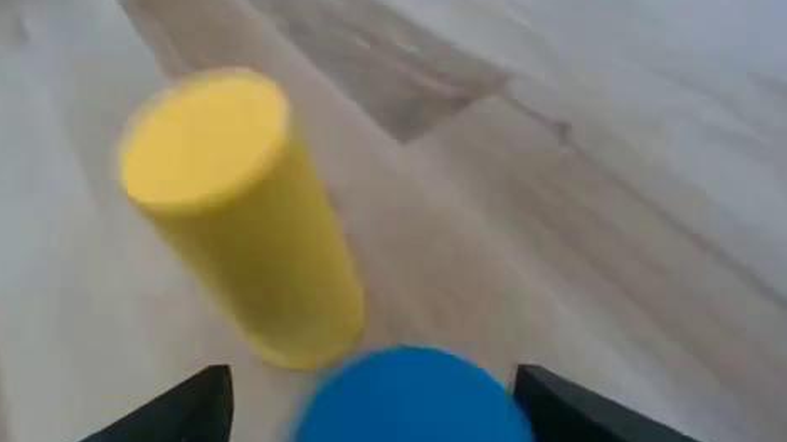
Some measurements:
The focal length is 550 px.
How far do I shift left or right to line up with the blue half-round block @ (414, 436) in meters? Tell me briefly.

Something like 0.005 metres right.

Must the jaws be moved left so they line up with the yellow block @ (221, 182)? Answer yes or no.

Yes.

